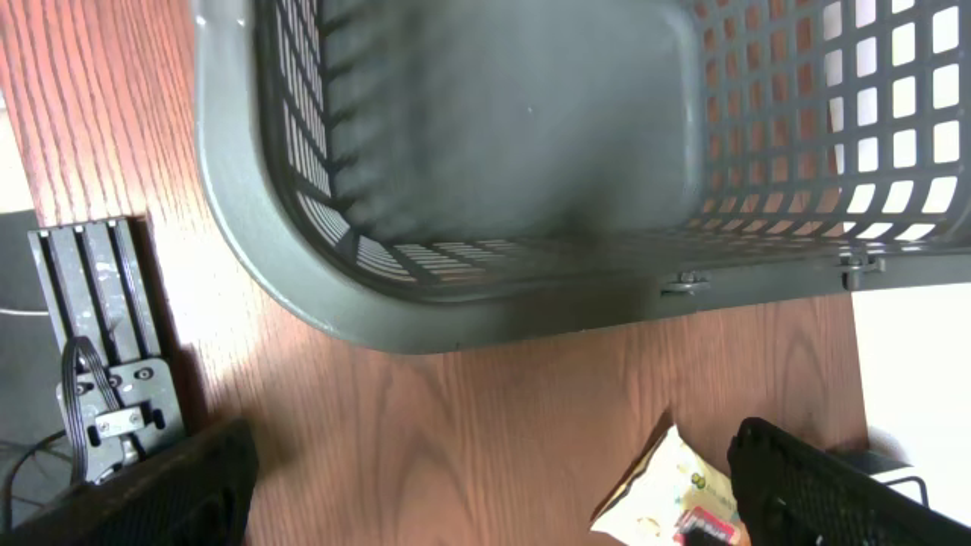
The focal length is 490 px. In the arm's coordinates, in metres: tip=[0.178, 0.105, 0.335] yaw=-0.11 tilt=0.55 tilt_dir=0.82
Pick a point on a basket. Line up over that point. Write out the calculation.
Basket: pixel (645, 158)
Spot straight below the gripper: (403, 362)
Error right in the picture ≈ 0.279 m
Error up in the picture ≈ 0.139 m
Picture right, in the arm's axes = (cos(yaw), sin(yaw)) = (cos(-0.11), sin(-0.11)) = (0.994, -0.110)
Picture up, in the arm's axes = (-sin(yaw), cos(yaw)) = (0.110, 0.994)
Move = error right × picture right + error up × picture up = 0.279 × (0.994, -0.110) + 0.139 × (0.110, 0.994) = (0.293, 0.107) m
Goal = tip + move = (0.178, 0.105) + (0.293, 0.107) = (0.471, 0.212) m
Distance to move = √(0.293² + 0.107²) = 0.312 m
Lined up before the move (within 0.02 m)? 0.312 ≥ 0.02, so no
